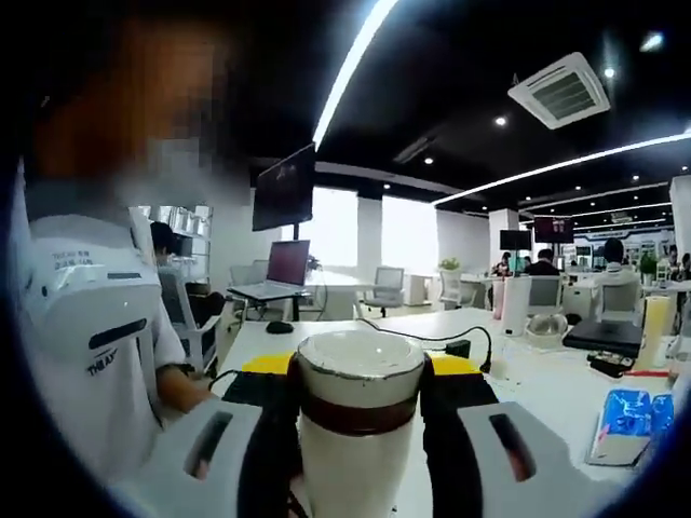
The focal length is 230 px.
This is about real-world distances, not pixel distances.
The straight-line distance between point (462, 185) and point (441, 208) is 1.067 meters.
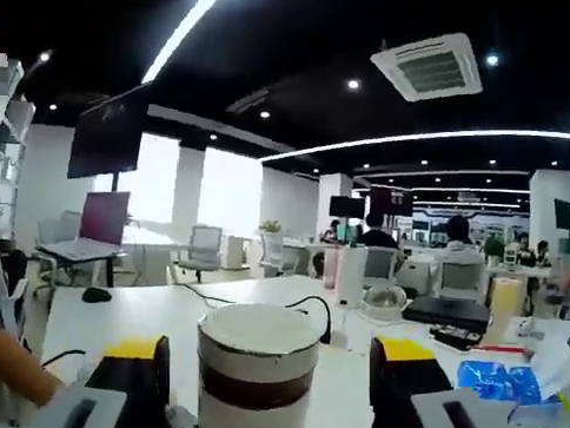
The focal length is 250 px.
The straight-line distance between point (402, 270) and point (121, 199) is 2.613 meters.
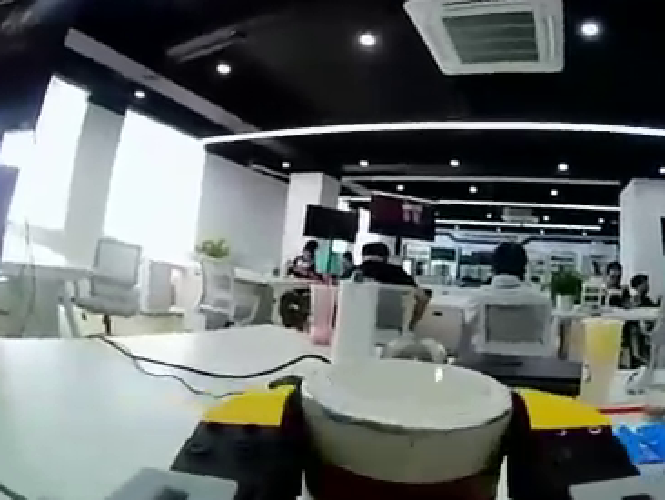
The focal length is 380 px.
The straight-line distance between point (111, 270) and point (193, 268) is 1.446 meters.
